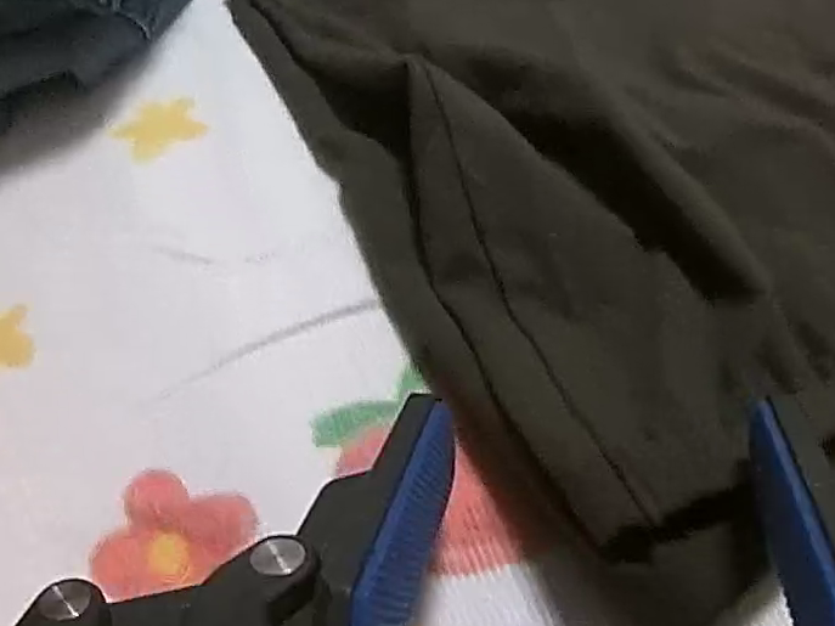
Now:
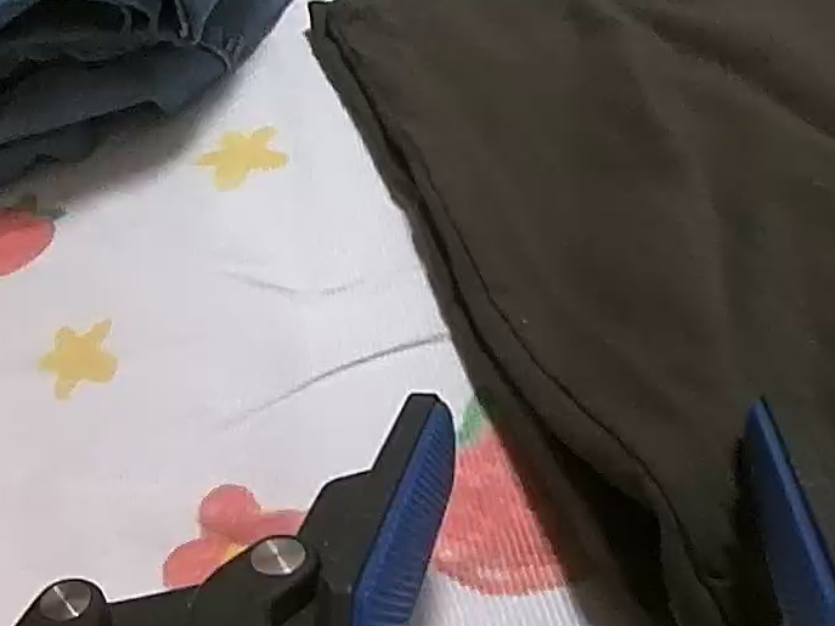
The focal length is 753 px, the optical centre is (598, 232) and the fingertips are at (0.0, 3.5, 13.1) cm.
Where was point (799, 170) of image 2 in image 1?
[733, 120]
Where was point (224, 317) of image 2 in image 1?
[143, 293]
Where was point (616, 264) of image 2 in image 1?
[551, 222]
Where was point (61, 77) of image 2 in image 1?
out of view
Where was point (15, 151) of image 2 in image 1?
out of view
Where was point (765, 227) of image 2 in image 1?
[700, 177]
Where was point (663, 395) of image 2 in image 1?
[606, 355]
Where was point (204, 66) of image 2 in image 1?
[123, 35]
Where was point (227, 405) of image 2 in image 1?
[149, 385]
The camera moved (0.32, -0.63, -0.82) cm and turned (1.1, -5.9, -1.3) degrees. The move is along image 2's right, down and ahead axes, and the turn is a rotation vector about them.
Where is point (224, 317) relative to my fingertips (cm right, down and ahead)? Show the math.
In image 1: (143, 293)
Lens distortion: too large to triangulate
Depth ≈ 16.9 cm
Right of the camera ≈ -9.2 cm
Down from the camera ≈ 2.1 cm
From the fingertips = (right, down, depth) − fingertips = (-9.2, 2.1, 16.9) − (0.0, 3.5, 13.1) = (-9.2, -1.4, 3.8) cm
Between the fingers? no
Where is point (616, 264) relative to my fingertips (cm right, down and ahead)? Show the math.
In image 1: (551, 222)
Lens distortion: small
With the camera's turn undone = (551, 222) rotated by (-1.1, 5.9, 1.3) degrees = (629, 236)
Shift in y = 236 − 264 = -28 px
Pixels from centre = 236 − 232 = 4 px
Depth = (focal length × move down − pixels from centre × move ahead) / shift = (753 × (-0.63) − 4 × (-0.82)) / (-28) = (-474.39 − (-3.28)) / (-28) = -471.11 / (-28) = 16.8 cm
Right of the camera = (x − centre x) × depth / focal length = (616 − 598) × 16.8 / 753 = 0.4 cm
Down from the camera = (y − centre y) × depth / focal length = (264 − 232) × 16.8 / 753 = 0.7 cm
From the fingertips = (right, down, depth) − fingertips = (0.4, 0.7, 16.8) − (0.0, 3.5, 13.1) = (0.4, -2.8, 3.7) cm
Between the fingers? no
